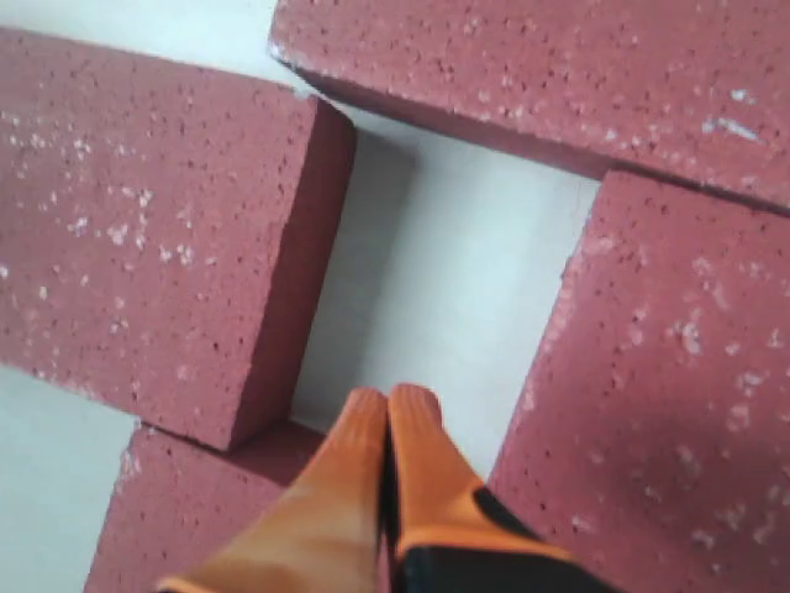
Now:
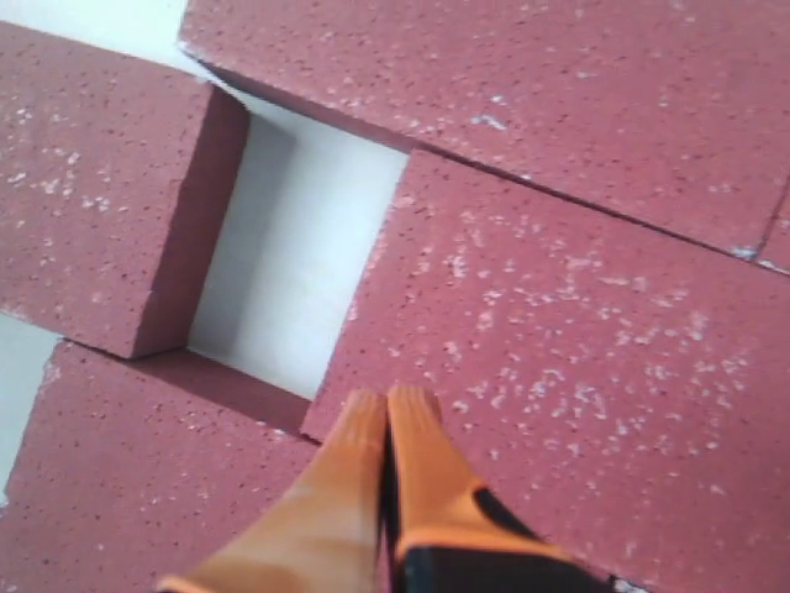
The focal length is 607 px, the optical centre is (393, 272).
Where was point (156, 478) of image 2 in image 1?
out of view
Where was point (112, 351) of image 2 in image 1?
[205, 441]
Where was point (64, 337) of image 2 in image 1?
[144, 422]
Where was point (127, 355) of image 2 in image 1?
[224, 446]
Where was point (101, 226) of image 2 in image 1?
[184, 283]
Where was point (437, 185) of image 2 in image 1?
[651, 222]
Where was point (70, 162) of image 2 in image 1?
[142, 204]
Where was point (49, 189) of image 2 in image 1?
[118, 238]
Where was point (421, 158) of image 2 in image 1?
[623, 184]
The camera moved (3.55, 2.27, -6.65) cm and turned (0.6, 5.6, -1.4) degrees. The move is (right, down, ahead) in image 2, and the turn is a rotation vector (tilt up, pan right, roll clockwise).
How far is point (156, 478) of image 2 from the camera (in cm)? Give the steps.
In image 1: out of view, so can't triangulate
Depth by eye ~ 24.9 cm
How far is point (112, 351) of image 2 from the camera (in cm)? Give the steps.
In image 1: (205, 441)
Lens distortion: small
Corrected for the turn = (205, 441) rotated by (-0.6, -5.6, 1.4) degrees = (133, 449)
Parallax in y = 449 - 351 = 98 px
Pixels from centre = 449 - 272 = 177 px
Depth = (focal length * move down - pixels from centre * move ahead) / parallax = (607 * 2.27 - 177 * (-6.65)) / 98 = (1377.89 - (-1177.05)) / 98 = 2554.94 / 98 = 26.1 cm
